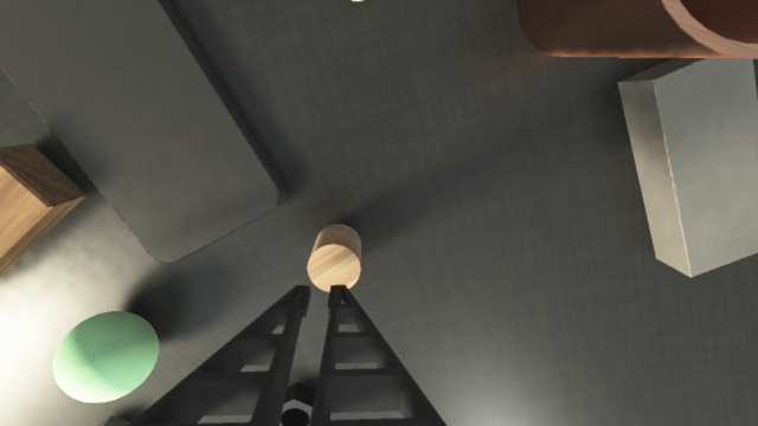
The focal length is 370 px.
L/R offset to the nut at (301, 400) from the tips in centimeters? Digits only. Use signs: + is right.
-1.9
How far past the fingertips, in the pointing direction, is the cylinder in centimeters? Digits only.
1.1
Work out how much the end effector should move sideways and vertically to point at the cylinder. (in centimeters) Digits only. Use signs: + is right and down.
(0.6, -0.9)
